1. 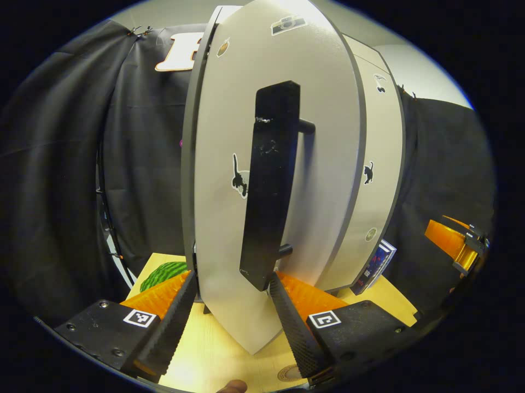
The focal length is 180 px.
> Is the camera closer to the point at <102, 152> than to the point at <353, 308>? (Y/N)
N
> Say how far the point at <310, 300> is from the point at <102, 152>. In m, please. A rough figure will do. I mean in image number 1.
0.72
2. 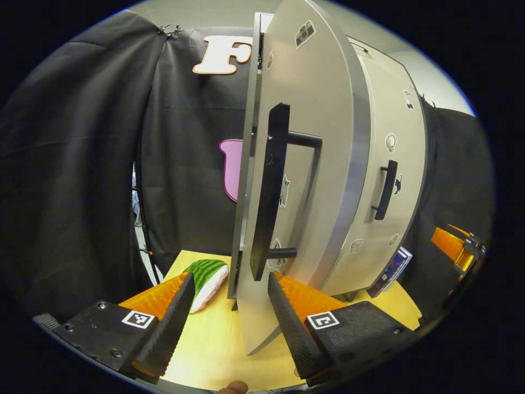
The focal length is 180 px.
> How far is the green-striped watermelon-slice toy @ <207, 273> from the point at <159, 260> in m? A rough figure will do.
0.34
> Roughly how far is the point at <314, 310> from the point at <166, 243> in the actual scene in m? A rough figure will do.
0.76
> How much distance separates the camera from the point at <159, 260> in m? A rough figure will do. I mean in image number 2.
0.67
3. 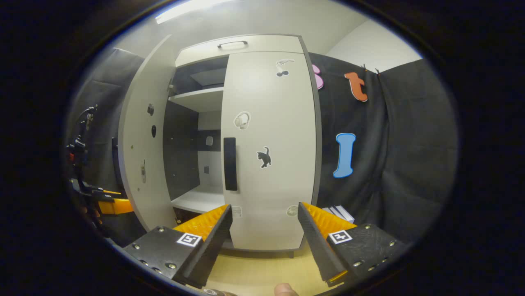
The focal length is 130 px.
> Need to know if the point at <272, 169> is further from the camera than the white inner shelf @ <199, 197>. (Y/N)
N
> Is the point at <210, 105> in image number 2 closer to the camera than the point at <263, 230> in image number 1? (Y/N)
N
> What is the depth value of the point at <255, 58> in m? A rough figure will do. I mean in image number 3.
0.32
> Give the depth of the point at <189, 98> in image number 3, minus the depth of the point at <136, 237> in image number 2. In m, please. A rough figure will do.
-0.21
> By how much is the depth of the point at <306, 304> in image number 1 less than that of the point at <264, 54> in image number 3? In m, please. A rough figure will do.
0.23
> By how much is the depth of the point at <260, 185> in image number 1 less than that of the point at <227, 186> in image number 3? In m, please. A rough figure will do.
0.19
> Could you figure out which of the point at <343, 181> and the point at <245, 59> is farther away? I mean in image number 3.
point at <343, 181>
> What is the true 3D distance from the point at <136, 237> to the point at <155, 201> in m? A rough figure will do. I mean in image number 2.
0.22
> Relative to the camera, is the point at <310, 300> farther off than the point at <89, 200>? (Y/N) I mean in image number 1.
N
